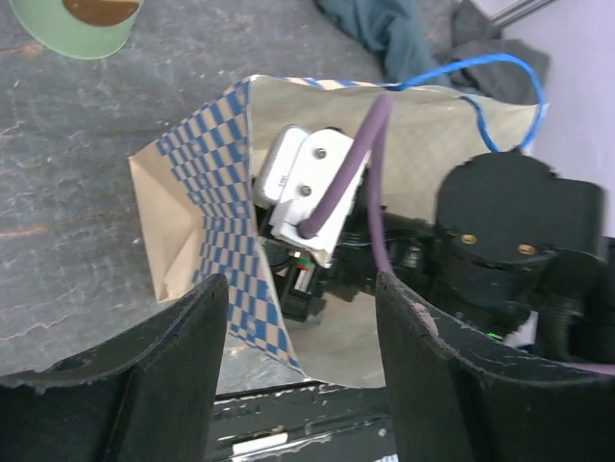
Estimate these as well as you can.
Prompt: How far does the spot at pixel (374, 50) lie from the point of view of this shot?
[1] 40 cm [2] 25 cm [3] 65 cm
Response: 3

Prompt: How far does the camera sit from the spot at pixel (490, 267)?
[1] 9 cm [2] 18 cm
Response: 2

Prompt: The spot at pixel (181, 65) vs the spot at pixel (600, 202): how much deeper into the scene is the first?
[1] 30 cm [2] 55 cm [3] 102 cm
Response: 1

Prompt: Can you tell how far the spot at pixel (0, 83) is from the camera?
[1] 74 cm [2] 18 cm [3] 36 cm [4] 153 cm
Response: 3

